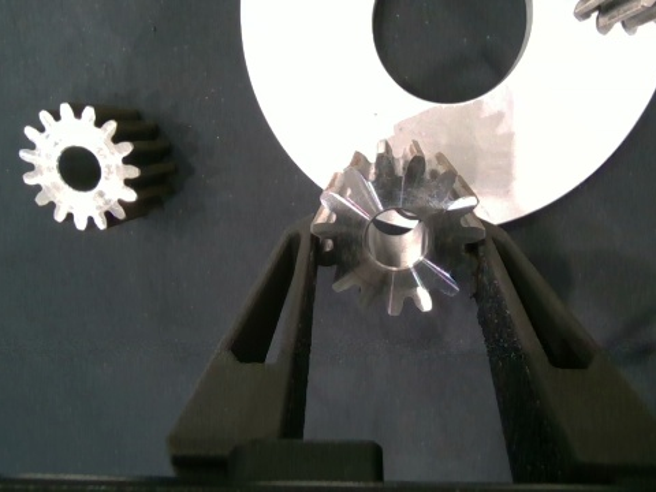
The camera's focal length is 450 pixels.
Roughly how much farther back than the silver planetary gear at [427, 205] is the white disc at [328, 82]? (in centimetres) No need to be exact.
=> 4
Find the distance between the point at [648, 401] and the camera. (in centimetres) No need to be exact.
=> 17
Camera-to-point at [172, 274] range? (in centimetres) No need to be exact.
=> 19
